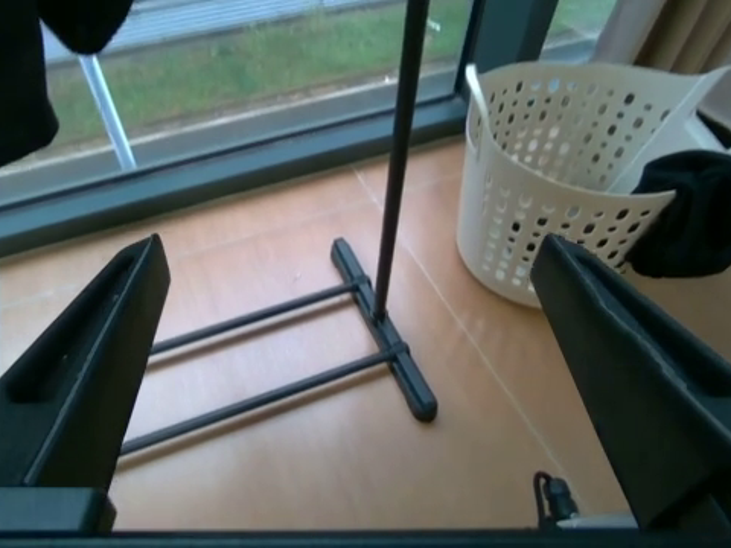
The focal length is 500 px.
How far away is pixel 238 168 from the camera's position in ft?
3.85

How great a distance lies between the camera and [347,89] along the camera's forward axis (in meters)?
1.26

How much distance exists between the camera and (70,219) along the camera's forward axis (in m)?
1.04

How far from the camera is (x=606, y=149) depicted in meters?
1.10

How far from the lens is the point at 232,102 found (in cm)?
113.5

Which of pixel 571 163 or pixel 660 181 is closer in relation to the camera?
pixel 660 181

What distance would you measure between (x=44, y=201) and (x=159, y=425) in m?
0.61

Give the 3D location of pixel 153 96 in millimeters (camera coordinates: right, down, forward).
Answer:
(-461, -388, 1035)

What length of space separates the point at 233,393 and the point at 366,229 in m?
0.49

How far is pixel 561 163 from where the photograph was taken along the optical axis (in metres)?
1.16

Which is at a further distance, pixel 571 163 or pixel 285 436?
pixel 571 163

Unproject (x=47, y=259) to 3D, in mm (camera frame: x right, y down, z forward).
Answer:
(-707, -33, 1038)

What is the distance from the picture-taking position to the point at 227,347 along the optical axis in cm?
94.1

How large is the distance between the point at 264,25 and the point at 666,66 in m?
0.89

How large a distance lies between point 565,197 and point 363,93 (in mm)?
685

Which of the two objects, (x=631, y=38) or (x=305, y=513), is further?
(x=631, y=38)

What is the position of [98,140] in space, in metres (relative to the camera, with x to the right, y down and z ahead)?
(-0.593, -0.298, 1.045)

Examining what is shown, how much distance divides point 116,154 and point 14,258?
325 millimetres

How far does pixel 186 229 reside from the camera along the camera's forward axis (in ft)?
3.69

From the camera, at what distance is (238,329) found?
967mm

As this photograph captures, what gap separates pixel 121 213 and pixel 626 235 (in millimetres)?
1017
